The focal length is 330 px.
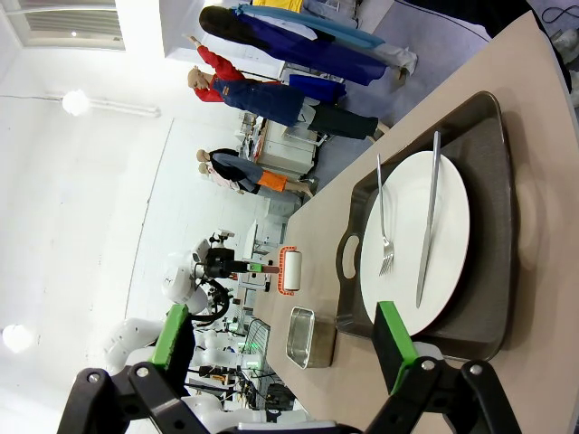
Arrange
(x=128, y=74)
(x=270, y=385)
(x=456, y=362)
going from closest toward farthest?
(x=456, y=362)
(x=270, y=385)
(x=128, y=74)

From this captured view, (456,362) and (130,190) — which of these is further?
(130,190)

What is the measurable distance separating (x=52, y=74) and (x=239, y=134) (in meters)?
2.967

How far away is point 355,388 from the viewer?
51.0 centimetres

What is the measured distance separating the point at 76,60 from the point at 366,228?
4.352m

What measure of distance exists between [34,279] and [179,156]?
9.860 ft

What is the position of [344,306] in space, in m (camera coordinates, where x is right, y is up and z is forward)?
(0.099, -0.156, 0.593)

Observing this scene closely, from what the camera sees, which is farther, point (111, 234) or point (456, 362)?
point (111, 234)

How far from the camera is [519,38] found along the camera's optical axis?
276 millimetres

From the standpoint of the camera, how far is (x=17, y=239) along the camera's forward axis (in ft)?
12.410

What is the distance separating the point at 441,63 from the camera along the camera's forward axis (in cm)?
157.6

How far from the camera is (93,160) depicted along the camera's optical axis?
427.8 centimetres

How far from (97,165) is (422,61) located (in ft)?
14.795

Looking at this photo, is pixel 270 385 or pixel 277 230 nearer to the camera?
pixel 270 385

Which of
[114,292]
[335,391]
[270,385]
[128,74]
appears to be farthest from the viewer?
[114,292]

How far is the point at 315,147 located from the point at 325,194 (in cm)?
342.4

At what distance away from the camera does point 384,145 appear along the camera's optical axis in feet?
2.022

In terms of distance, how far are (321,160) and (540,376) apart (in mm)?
4082

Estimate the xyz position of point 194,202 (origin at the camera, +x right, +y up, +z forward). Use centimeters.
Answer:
(-143.0, 28.5, 469.5)

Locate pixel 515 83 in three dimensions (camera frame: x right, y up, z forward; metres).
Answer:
(0.256, 0.159, 0.289)

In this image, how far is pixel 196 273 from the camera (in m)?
0.932

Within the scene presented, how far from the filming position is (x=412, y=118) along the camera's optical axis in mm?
525

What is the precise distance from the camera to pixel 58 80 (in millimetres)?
3491
